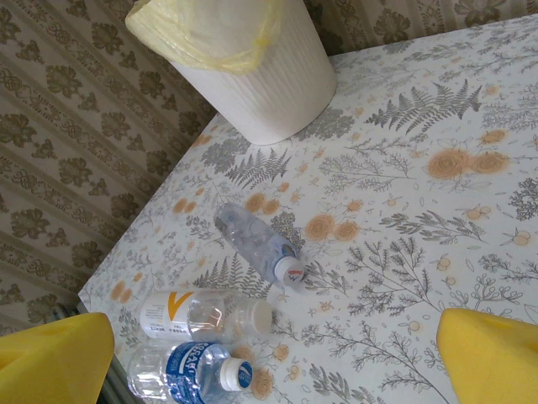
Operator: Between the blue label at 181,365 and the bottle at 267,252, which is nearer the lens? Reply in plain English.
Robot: The blue label sits closer.
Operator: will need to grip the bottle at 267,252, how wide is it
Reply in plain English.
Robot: Roughly 2.2 inches.
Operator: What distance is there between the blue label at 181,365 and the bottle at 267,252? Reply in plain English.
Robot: About 6.3 inches.
